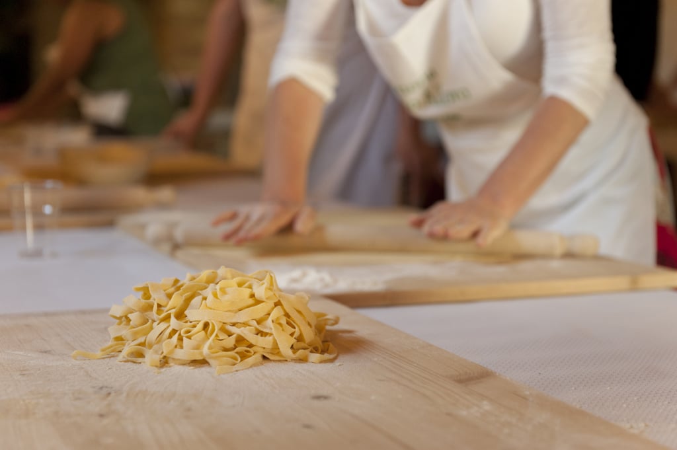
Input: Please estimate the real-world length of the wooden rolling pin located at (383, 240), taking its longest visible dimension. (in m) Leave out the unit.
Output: 0.78
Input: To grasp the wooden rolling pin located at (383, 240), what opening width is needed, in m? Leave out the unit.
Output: 0.04
